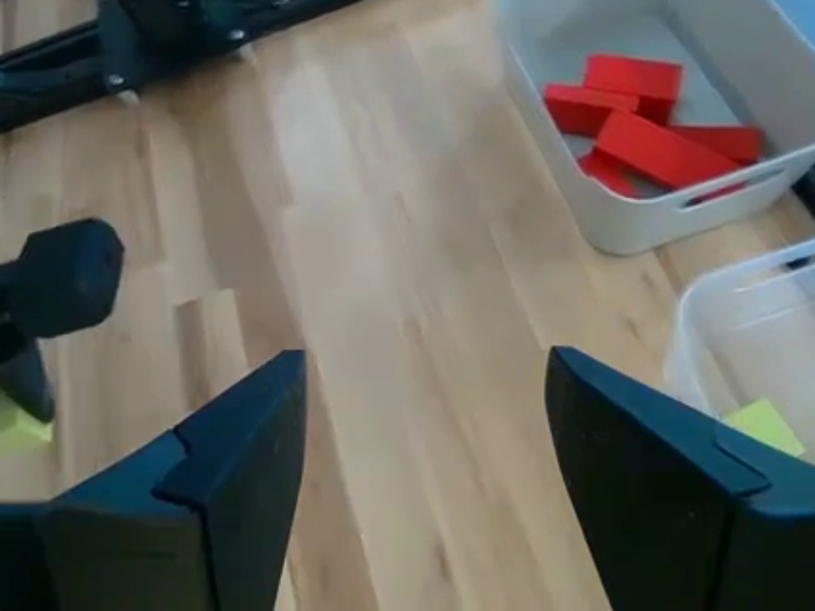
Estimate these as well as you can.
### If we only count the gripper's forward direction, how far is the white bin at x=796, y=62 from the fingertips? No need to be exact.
Roughly 10 inches.

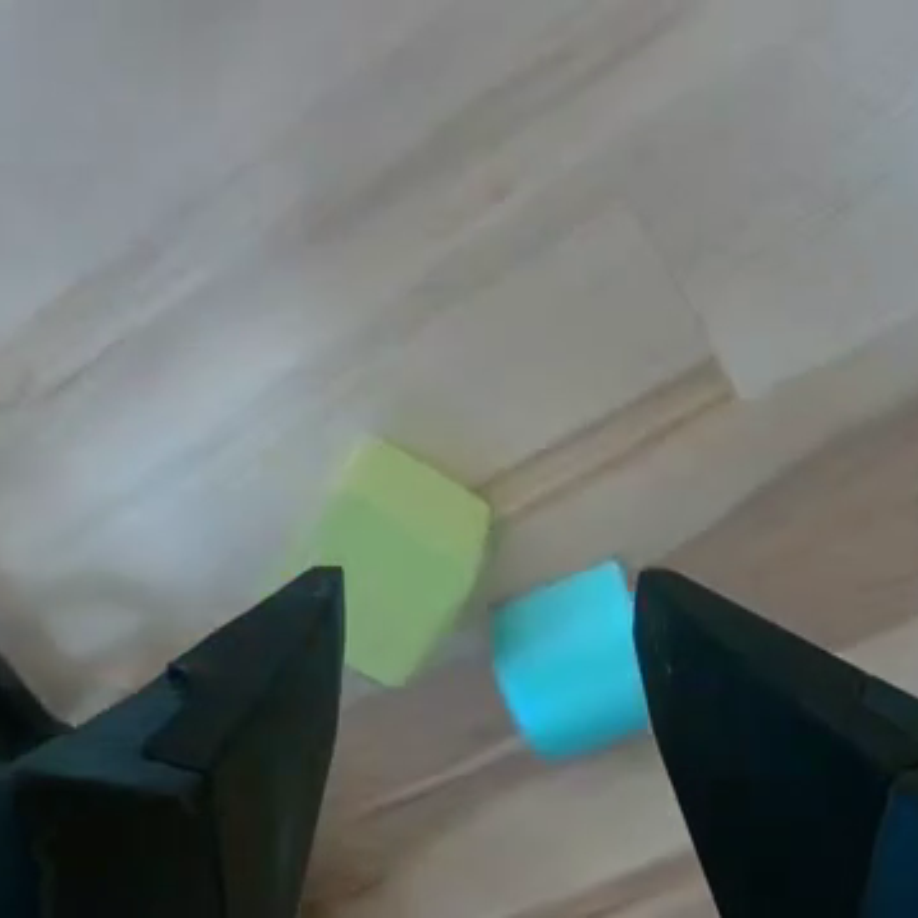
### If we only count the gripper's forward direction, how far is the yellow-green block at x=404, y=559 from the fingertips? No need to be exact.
Roughly 1 inch.

